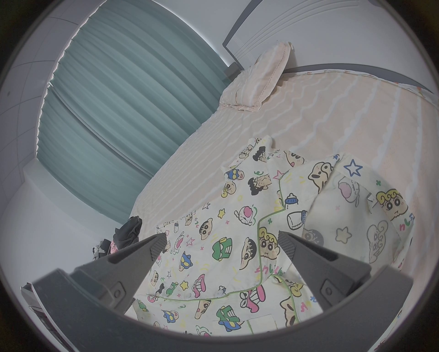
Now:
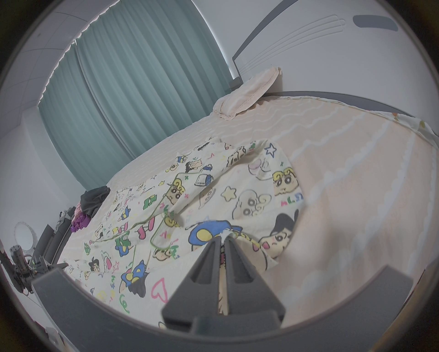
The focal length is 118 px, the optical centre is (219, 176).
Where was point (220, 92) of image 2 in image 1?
[217, 83]
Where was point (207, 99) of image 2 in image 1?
[206, 94]
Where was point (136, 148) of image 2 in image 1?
[149, 165]
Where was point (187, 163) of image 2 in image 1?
[250, 181]
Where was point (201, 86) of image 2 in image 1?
[197, 83]
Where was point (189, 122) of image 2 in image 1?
[196, 123]
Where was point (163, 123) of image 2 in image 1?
[169, 132]
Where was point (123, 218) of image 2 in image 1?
[186, 267]
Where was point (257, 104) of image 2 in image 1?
[278, 86]
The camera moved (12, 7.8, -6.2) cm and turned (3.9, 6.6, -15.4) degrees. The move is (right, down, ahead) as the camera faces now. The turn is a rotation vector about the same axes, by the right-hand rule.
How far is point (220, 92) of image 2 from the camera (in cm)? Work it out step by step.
In image 1: (217, 83)
Lens distortion: too large to triangulate
Estimated depth ~ 134.9 cm
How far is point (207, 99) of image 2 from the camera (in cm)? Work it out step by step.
In image 1: (206, 94)
Lens distortion: too large to triangulate
Estimated depth ~ 135.4 cm
